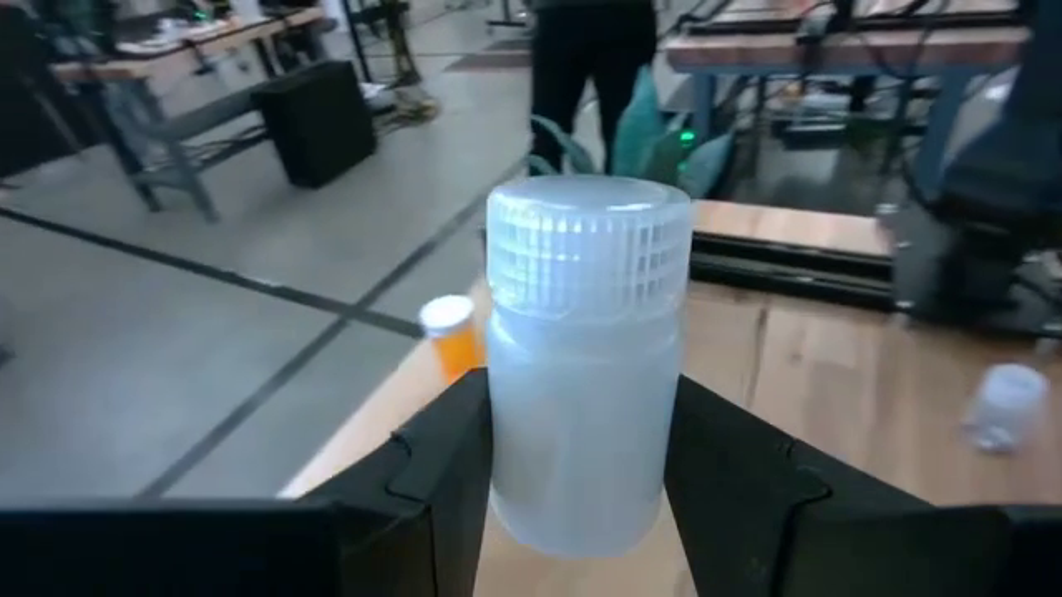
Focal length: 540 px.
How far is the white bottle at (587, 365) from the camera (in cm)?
9.0
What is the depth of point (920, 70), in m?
1.26
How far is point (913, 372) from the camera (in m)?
0.46
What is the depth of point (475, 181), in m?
3.00
